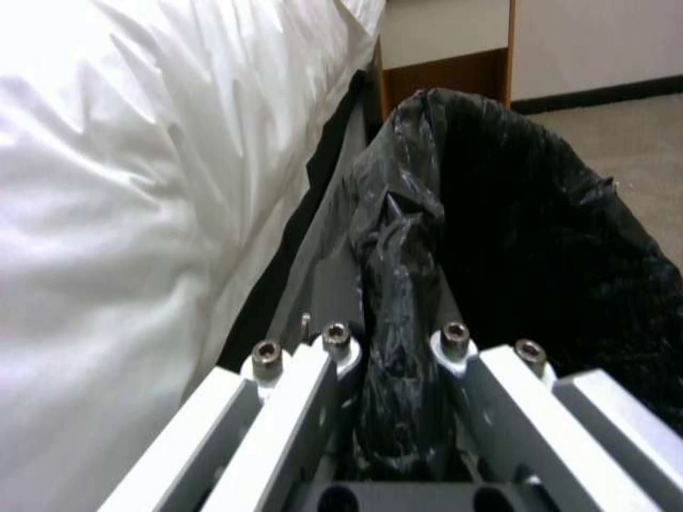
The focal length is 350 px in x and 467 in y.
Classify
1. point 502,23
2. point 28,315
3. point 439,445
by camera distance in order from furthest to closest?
point 502,23 → point 28,315 → point 439,445

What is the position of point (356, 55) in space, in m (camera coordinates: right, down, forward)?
(0.038, -0.375, 0.869)

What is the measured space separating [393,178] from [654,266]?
175mm

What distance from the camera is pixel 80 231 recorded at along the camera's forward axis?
19.2 centimetres

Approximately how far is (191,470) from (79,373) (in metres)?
0.157

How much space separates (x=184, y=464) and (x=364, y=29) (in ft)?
2.686

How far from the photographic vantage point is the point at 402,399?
8.2cm

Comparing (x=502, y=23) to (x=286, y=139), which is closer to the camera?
(x=286, y=139)

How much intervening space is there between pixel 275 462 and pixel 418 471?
3.4 cm

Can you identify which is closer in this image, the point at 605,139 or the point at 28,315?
the point at 28,315

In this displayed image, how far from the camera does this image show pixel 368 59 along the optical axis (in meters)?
1.117

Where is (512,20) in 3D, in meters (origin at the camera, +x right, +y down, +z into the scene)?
(0.480, -0.492, 0.962)

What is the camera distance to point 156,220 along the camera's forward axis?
24.0 centimetres

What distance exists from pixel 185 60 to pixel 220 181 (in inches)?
3.24

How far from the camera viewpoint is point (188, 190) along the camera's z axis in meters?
0.280

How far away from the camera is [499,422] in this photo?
7.5 cm

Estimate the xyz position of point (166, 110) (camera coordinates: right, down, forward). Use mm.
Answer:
(-137, -85, 269)

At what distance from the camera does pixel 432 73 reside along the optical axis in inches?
45.27

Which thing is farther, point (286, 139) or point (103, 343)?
point (286, 139)

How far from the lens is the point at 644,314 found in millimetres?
196

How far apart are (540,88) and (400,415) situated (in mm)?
1520

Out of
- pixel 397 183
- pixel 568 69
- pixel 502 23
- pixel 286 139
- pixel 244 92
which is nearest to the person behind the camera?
pixel 397 183

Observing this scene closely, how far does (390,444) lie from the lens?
0.265 feet
